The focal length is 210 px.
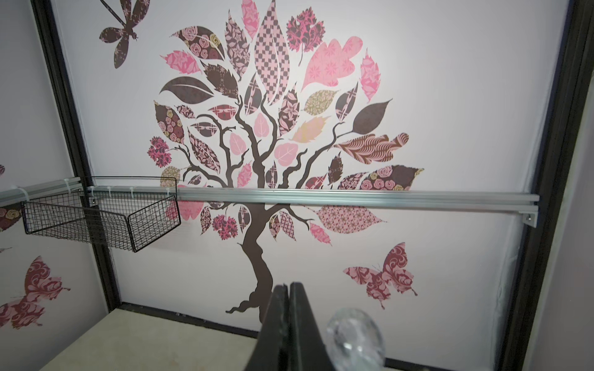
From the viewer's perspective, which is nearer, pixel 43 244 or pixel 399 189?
pixel 399 189

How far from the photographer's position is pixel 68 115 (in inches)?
25.06

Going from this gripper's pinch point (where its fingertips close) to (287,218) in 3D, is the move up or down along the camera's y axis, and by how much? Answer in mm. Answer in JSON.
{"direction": "down", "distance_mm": 54}

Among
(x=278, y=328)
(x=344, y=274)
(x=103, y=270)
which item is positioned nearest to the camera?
(x=278, y=328)

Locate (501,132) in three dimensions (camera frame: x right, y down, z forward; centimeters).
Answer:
(43.6, -8.9, 42.6)

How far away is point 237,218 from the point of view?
0.625 metres

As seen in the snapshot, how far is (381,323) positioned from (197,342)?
0.542 metres

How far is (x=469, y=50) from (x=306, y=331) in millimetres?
566

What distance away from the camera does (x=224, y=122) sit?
22.01 inches

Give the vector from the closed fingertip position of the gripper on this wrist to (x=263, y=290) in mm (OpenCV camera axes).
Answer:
(-84, 278, 559)

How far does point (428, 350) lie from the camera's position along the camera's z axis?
56.0cm

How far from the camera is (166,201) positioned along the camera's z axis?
2.131ft

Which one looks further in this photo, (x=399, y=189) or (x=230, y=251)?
(x=230, y=251)

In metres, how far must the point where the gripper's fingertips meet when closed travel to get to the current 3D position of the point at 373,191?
0.442

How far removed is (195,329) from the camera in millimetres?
664

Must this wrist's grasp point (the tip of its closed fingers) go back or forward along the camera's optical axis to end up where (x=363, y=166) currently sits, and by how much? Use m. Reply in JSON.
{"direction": "forward", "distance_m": 0.413}

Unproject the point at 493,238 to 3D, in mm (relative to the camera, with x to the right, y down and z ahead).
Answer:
(470, 130, 478)

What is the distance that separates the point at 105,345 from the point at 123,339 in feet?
0.149

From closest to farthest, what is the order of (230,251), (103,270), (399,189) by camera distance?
(399,189) → (230,251) → (103,270)

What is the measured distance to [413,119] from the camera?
460 millimetres

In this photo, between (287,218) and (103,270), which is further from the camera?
(103,270)

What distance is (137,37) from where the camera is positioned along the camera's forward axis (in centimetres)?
55.7

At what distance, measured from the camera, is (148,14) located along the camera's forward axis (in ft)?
1.764

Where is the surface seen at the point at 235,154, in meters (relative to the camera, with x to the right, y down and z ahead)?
(-0.148, -0.062, 0.574)

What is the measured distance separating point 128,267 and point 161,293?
0.152 meters

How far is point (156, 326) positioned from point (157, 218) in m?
0.330

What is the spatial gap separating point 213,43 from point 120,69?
0.985ft
